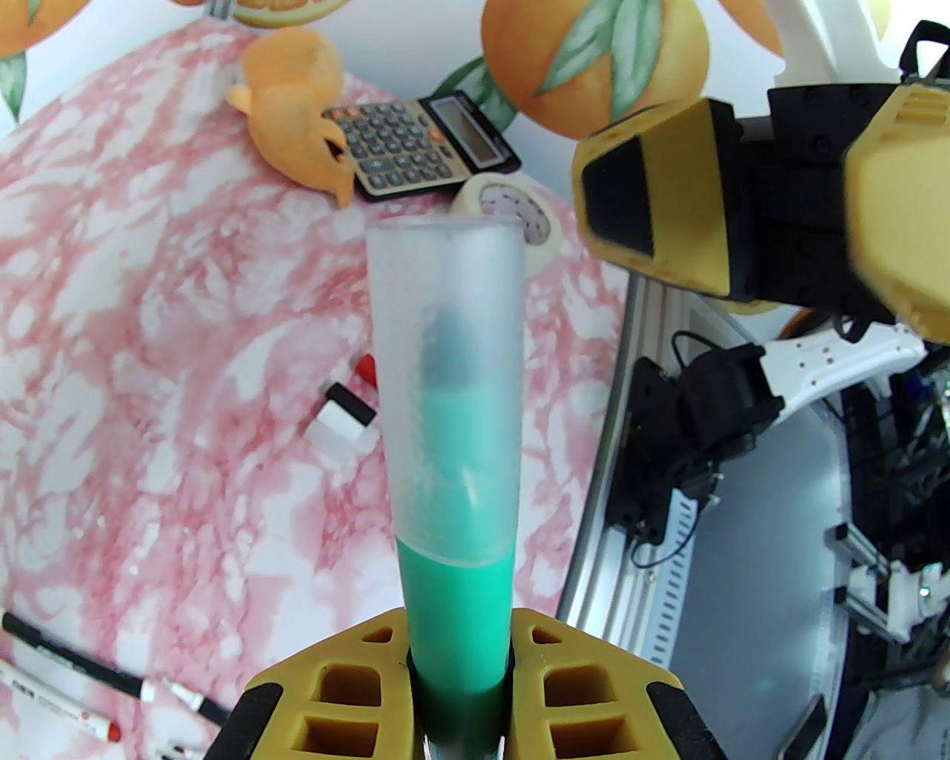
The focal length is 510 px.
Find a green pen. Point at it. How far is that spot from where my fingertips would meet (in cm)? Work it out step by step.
Where the fingertips would meet: pixel (435, 612), depth ≈ 9.2 cm
Green pen: pixel (447, 280), depth ≈ 4.1 cm
Ahead = object depth - fingertip depth = 4.1 - 9.2 = -5.1 cm
Right of the fingertips ≈ 0.4 cm
Down from the fingertips ≈ -5.4 cm
Distance = √(ahead² + right² + down²) = √((-5.1)² + 0.4² + (-5.4)²) = 7.4 cm
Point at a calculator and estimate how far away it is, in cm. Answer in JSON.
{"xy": [427, 143], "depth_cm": 48.7}
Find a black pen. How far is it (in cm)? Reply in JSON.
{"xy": [136, 687], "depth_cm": 19.5}
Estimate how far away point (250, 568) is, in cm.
27.4
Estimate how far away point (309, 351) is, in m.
0.356
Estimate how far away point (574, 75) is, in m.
0.495
